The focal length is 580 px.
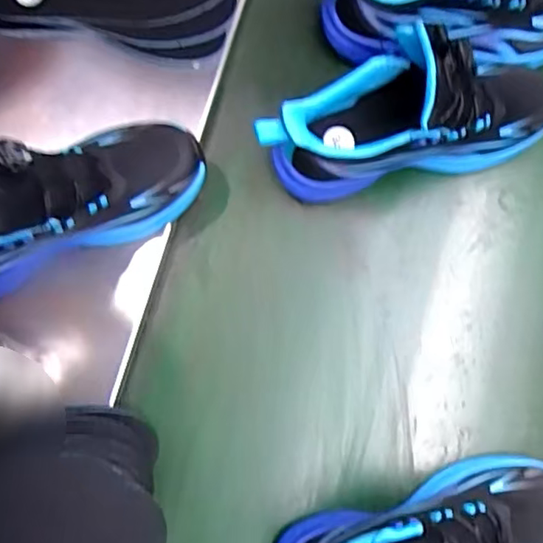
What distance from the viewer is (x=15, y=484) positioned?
404mm

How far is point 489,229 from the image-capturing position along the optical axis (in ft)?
1.715

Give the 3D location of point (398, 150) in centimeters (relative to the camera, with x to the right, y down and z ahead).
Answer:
(9.9, -9.3, 44.8)

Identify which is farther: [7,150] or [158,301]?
[158,301]

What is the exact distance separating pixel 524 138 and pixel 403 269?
0.157 m

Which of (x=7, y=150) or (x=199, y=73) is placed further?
(x=199, y=73)

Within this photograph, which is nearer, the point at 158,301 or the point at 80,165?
the point at 80,165

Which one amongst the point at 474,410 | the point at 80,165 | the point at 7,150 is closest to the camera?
the point at 7,150

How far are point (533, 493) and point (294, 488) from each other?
193mm

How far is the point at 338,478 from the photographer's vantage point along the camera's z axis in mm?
501

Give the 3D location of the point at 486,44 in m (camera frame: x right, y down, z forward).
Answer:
(0.194, -0.204, 0.517)

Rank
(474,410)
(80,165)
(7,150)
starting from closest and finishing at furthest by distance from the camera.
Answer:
(7,150) → (80,165) → (474,410)

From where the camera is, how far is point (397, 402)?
0.507 m

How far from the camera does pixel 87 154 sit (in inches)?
18.56

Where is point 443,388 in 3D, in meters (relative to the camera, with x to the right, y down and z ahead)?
(0.151, 0.103, 0.508)

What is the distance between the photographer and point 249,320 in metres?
0.533

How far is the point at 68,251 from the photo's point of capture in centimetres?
50.6

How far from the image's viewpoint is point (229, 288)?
537mm

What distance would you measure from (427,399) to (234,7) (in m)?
0.399

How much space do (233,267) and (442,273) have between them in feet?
0.624

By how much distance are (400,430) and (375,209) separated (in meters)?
0.200

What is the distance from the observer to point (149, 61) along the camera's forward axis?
0.545 meters

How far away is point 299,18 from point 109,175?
0.811ft
